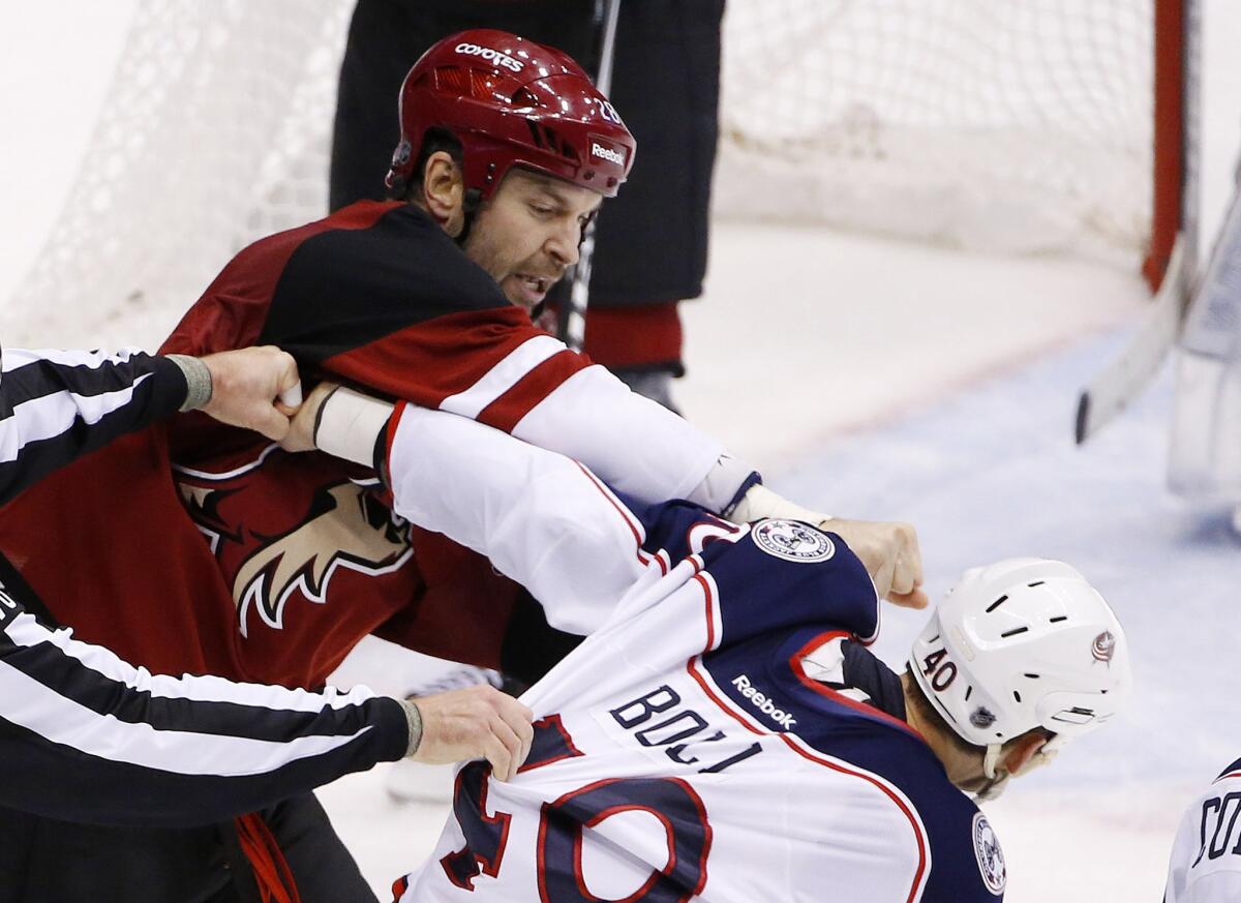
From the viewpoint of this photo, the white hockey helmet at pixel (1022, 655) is 3.0 m away.
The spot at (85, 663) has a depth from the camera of 2.8 m.
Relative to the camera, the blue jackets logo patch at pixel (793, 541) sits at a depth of 3.0 m.
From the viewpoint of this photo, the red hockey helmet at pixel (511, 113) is 3.3 m away.
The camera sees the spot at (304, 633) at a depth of 3.3 m.
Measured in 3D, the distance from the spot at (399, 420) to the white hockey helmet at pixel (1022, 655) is 0.8 m.
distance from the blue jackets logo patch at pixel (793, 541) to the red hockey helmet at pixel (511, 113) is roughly 0.7 m
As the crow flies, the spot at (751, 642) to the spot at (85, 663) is 0.7 m.
